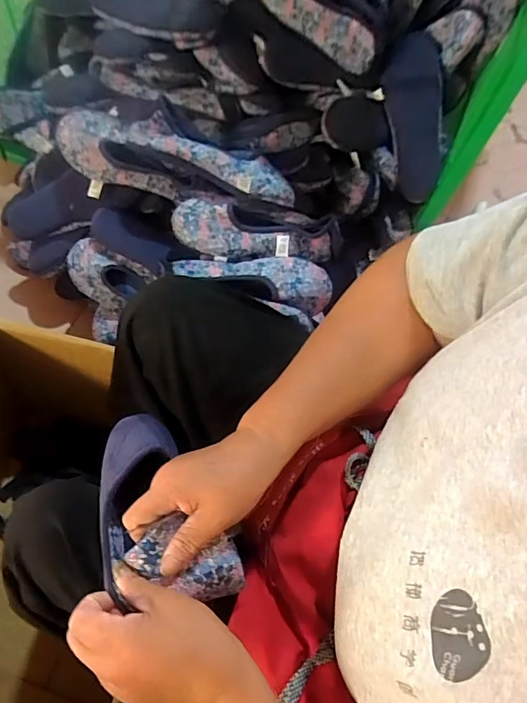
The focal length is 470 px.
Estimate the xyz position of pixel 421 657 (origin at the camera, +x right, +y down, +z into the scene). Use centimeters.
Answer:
(8.5, 16.5, 22.9)

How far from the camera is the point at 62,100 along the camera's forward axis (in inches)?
37.82

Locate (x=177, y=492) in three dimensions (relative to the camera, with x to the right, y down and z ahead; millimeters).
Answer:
(-64, 106, 320)

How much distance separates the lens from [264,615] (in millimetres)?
372

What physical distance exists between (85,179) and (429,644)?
84.3cm

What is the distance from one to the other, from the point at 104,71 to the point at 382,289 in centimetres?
78.1

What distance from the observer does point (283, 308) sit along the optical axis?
2.568 ft

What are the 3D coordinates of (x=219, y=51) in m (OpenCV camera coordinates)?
(-0.092, -0.482, 0.959)

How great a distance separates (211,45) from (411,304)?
739 mm

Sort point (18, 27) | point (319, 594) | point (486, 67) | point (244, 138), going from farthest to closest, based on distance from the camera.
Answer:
point (18, 27) → point (486, 67) → point (244, 138) → point (319, 594)

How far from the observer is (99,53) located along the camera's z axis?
949mm

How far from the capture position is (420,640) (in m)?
0.236

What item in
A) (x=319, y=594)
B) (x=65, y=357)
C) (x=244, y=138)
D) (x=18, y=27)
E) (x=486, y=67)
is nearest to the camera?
(x=319, y=594)

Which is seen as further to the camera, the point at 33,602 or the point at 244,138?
the point at 244,138

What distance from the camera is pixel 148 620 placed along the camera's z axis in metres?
0.266

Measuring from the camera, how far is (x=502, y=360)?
0.303 meters

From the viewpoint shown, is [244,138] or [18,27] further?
[18,27]

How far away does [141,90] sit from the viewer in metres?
0.939

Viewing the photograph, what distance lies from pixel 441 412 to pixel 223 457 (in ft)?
0.492

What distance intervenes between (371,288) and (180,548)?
26.4cm

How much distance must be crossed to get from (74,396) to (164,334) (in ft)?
1.187

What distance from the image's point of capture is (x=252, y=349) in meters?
0.517
